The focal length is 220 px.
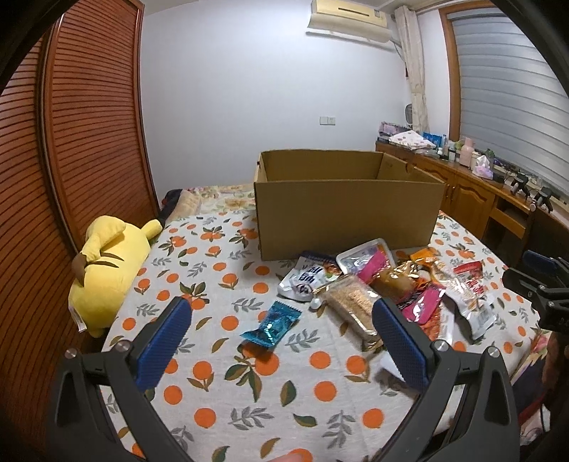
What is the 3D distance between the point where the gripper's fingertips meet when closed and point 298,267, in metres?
0.169

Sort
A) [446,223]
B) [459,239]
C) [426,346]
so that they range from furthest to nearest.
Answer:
[446,223] > [459,239] > [426,346]

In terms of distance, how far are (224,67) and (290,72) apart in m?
0.621

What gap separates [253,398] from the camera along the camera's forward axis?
0.152 meters

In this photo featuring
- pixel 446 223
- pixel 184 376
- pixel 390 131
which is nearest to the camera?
pixel 184 376

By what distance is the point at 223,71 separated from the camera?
154.2 centimetres

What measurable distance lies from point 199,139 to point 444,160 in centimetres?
220.5

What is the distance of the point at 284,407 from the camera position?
0.475 feet

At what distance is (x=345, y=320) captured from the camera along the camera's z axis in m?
0.225

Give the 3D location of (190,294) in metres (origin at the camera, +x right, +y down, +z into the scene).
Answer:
(-0.122, 0.077, 0.264)

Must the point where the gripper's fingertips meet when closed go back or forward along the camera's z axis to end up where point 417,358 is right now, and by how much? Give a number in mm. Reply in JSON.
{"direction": "back", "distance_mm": 71}

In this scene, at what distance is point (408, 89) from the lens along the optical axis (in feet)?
5.772

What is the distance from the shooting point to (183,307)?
9.8cm

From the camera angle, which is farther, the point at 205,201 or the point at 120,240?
the point at 205,201

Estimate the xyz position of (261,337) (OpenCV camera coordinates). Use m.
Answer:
(-0.021, 0.098, 0.194)

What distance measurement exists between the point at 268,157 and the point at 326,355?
1.325ft

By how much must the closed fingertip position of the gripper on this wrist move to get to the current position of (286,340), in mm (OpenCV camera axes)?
(4, 73, 77)

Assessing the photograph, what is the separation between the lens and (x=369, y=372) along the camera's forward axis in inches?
6.58

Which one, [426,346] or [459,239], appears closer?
[426,346]

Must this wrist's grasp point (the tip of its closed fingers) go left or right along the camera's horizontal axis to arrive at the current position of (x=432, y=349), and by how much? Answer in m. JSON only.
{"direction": "right", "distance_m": 0.057}

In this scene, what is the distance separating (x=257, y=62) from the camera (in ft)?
5.078

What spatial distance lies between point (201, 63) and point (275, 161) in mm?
1895

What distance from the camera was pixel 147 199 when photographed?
41.66 inches

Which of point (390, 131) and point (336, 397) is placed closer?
point (336, 397)

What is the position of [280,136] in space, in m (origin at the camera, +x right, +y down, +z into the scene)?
(-0.028, -0.970, 1.974)

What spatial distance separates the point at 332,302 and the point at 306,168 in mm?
334

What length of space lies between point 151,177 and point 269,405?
1.306 m
